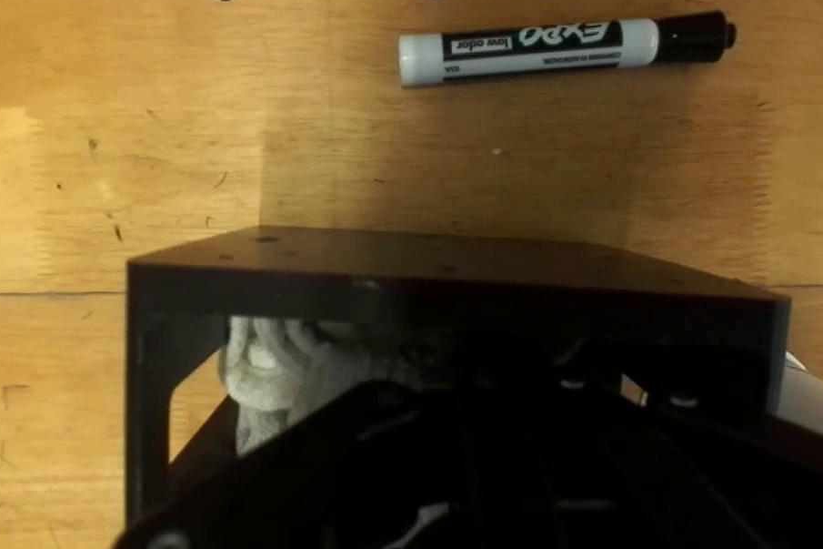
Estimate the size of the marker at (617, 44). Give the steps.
Physical size ≈ 11.8 cm
Opposite edges: (400, 61), (735, 35)
Apparent size = √((735 - 400)² + (61 - 35)²) = 336 px
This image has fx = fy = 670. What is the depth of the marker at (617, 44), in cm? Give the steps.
Distance from the camera = focal length × physical size / apparent size = 670 × 11.8 / 336 = 23.5 cm
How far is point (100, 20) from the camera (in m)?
0.262
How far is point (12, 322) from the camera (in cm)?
27.7
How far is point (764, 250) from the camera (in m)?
0.255
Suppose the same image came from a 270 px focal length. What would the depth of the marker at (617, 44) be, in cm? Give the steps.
Distance from the camera = focal length × physical size / apparent size = 270 × 11.8 / 336 = 9.5 cm
